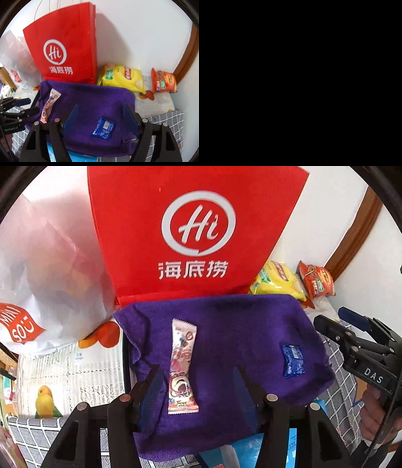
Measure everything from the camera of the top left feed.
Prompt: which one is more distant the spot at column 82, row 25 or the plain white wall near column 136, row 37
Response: the plain white wall near column 136, row 37

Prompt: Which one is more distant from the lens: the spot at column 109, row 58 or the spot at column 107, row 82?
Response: the spot at column 109, row 58

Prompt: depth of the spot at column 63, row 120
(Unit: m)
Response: 0.067 meters

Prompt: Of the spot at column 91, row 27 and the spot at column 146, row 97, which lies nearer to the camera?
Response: the spot at column 91, row 27

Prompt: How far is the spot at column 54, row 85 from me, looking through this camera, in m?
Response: 0.264 meters

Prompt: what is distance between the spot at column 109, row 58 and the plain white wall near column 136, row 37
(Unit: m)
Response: 0.141 meters

